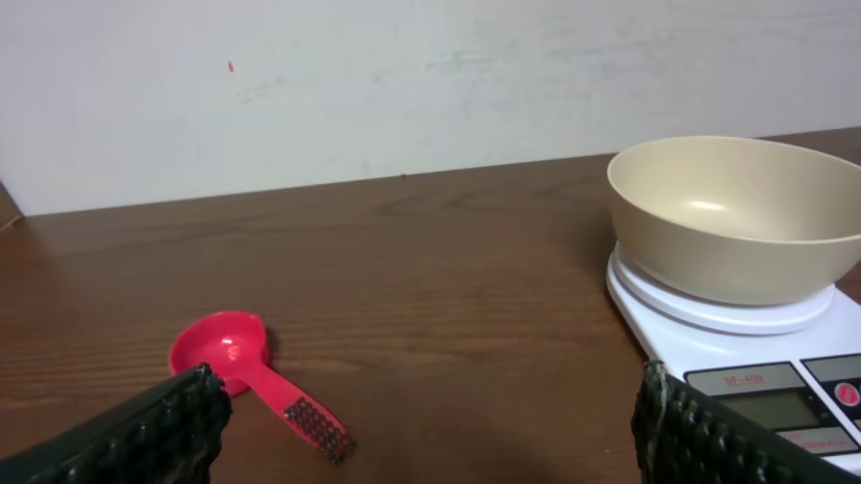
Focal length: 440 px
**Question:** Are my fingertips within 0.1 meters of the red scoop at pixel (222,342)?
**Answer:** Nope

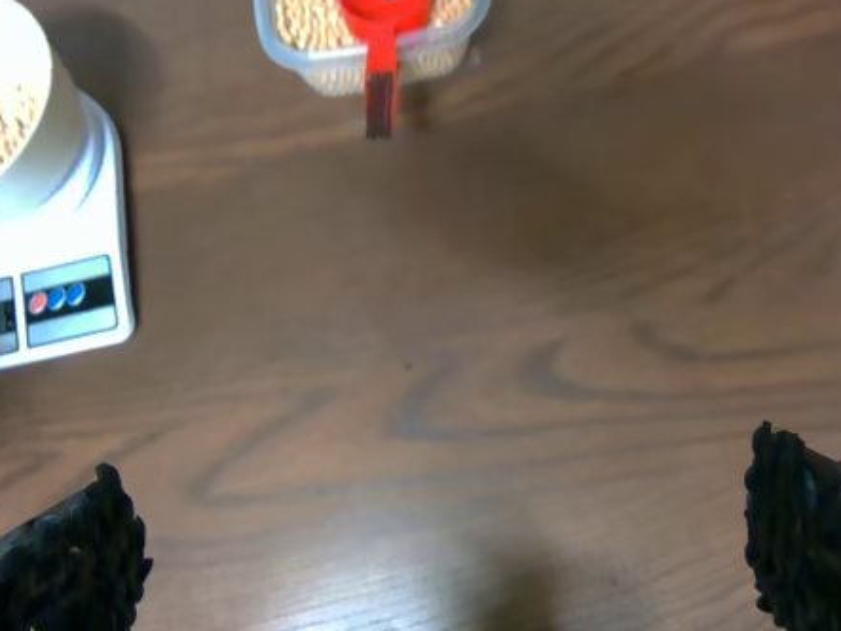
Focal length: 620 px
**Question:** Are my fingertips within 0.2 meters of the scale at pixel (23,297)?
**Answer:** Nope

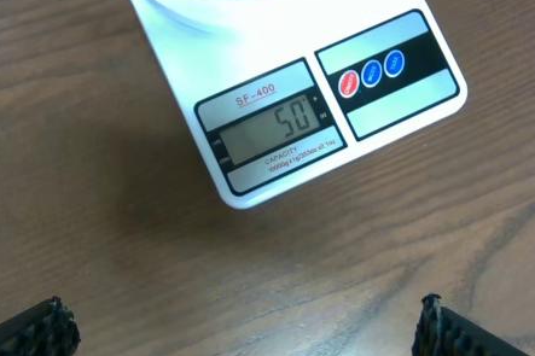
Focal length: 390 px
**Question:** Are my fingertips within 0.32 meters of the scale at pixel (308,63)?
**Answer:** Yep

